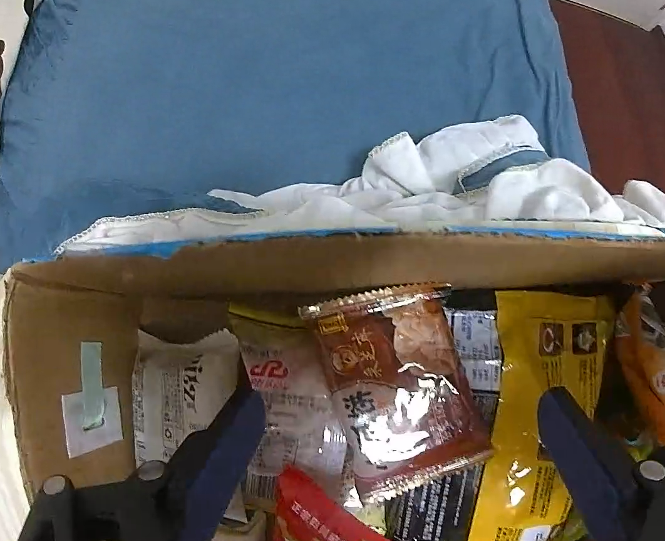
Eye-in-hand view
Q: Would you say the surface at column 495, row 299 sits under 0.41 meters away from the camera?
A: yes
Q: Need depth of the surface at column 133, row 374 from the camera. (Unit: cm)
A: approximately 18.2 centimeters
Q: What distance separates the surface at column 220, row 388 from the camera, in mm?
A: approximately 156 millimeters
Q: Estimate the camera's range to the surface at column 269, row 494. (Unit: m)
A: approximately 0.155 meters
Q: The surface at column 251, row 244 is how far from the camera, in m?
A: approximately 0.095 meters
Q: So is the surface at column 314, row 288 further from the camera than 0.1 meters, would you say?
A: yes
